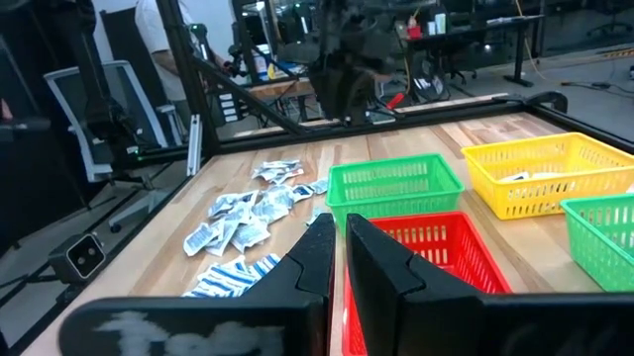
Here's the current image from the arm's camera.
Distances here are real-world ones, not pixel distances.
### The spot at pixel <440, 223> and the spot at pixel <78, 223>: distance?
Approx. 282.2 cm

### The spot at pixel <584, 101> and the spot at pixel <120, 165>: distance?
Approx. 386.7 cm

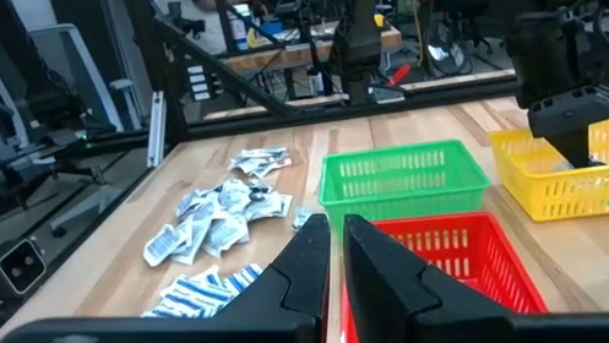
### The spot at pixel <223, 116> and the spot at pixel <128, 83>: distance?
Approx. 150.4 cm

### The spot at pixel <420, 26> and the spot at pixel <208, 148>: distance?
Approx. 325.5 cm

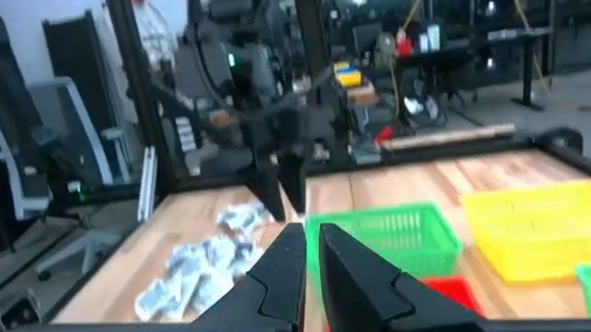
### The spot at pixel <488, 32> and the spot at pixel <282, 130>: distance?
Approx. 411.5 cm

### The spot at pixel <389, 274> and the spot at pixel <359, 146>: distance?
Approx. 74.6 cm

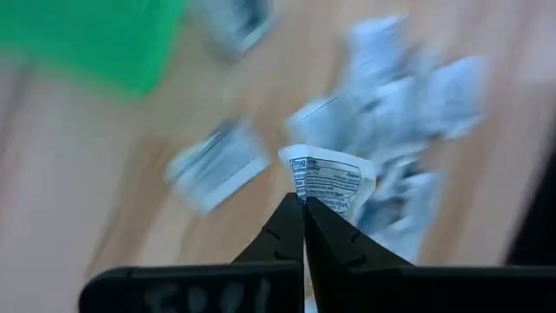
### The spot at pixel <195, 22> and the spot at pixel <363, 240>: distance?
Approx. 14.4 cm

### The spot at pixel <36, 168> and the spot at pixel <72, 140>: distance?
Approx. 2.2 cm

